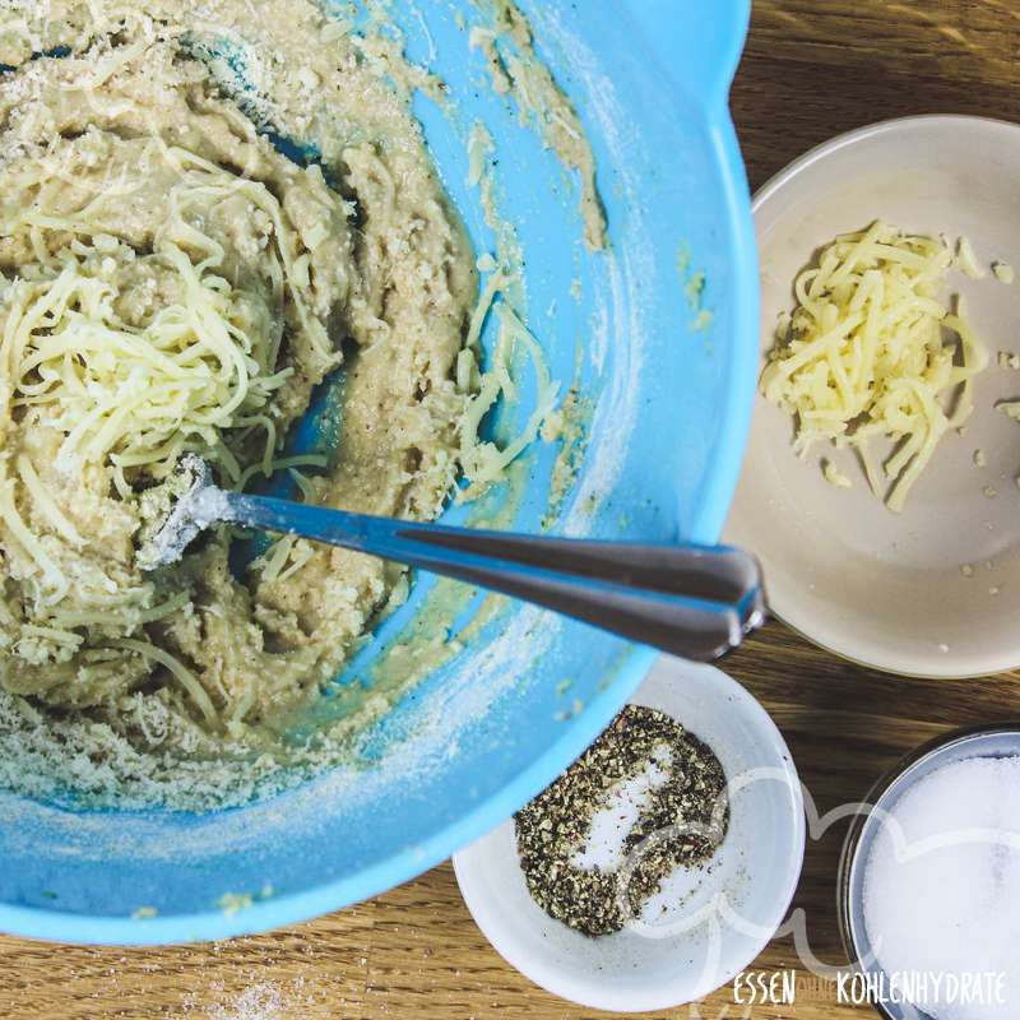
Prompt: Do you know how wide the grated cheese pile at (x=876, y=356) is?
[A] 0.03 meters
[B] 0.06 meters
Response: B

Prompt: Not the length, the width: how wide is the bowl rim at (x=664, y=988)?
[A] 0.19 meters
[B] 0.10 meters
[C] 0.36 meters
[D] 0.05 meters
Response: B

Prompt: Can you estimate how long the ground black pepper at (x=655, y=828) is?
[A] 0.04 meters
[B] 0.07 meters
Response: B

